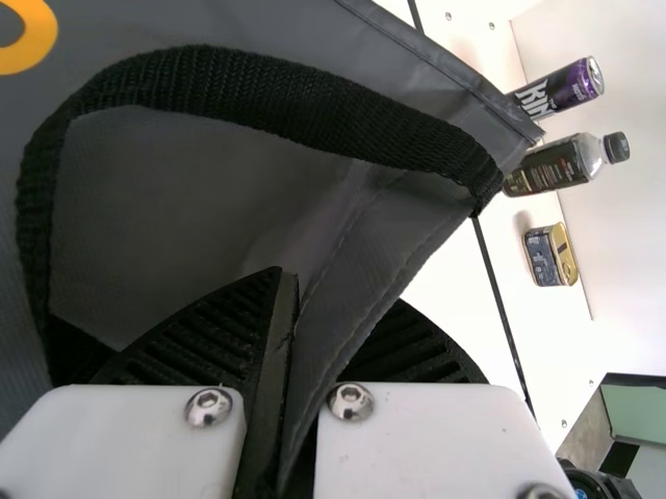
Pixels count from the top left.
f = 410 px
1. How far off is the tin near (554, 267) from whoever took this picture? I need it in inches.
25.3
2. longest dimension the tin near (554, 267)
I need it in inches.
3.8
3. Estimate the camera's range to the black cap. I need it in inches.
21.6
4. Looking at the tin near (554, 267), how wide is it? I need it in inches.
2.6
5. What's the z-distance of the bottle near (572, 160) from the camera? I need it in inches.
22.1
